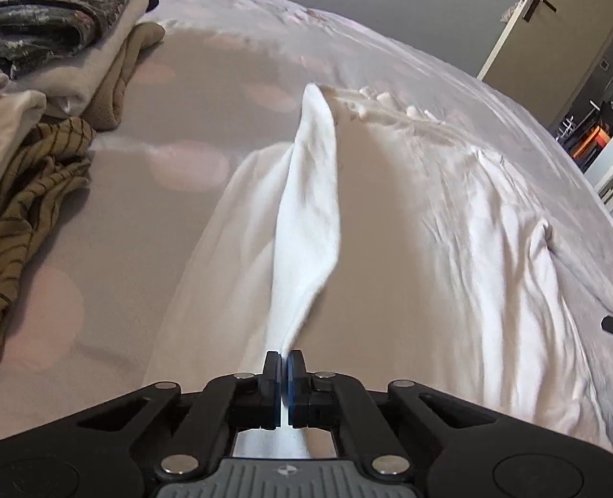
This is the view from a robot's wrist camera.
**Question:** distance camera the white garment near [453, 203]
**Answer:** From the lens, the white garment near [453, 203] is about 40.7 cm away.

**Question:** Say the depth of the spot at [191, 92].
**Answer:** Measured from the camera, the spot at [191, 92] is 37.7 cm away.

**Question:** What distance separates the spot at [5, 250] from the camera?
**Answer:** The distance from the camera to the spot at [5, 250] is 16.3 cm.

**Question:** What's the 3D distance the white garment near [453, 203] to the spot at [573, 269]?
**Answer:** Taking depth into account, the white garment near [453, 203] and the spot at [573, 269] are 24.5 cm apart.

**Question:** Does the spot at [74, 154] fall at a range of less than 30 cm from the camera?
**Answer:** yes

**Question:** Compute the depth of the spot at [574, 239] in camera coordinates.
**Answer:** The camera is separated from the spot at [574, 239] by 51.1 cm.

